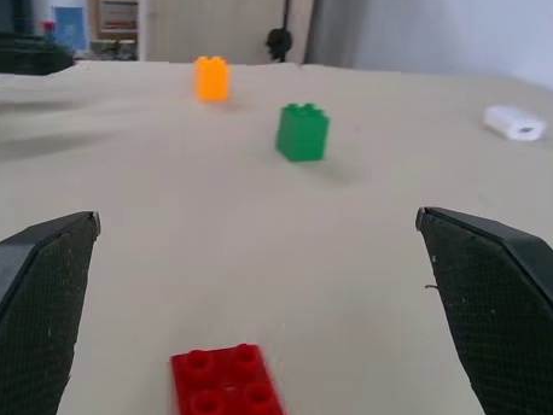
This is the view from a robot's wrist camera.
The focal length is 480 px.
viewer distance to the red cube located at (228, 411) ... 5.6 inches
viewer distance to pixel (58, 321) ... 3.1 inches
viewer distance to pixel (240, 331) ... 8.8 inches
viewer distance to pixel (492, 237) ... 3.2 inches
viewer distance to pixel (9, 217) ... 11.0 inches
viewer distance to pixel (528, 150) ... 20.0 inches
